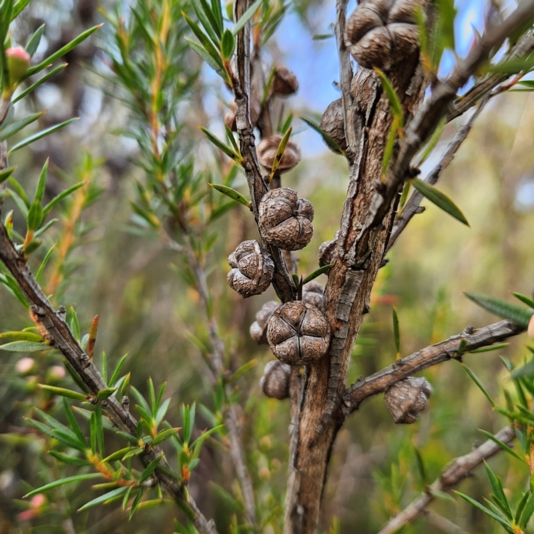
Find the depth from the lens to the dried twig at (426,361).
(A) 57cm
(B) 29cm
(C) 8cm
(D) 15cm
C
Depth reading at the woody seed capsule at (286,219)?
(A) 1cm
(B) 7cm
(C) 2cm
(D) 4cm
B
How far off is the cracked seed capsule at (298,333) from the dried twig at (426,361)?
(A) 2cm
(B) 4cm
A
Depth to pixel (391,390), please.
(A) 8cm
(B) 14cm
A
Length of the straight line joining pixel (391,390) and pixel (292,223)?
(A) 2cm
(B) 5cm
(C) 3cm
C
